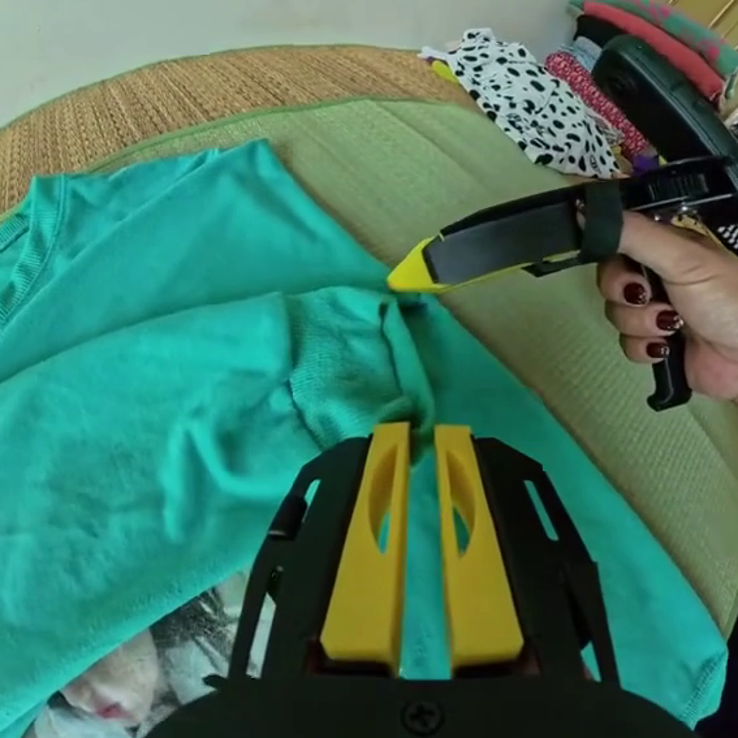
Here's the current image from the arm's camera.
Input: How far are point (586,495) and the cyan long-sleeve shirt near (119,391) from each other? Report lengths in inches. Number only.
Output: 11.0
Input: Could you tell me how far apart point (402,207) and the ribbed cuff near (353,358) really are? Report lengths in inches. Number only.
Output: 7.5
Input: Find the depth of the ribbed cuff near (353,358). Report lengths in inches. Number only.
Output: 7.6
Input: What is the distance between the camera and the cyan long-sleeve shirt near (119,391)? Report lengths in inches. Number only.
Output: 6.5
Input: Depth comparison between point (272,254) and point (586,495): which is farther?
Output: point (272,254)
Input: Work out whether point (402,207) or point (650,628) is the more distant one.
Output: point (402,207)
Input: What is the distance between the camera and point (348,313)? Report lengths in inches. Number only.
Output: 8.2
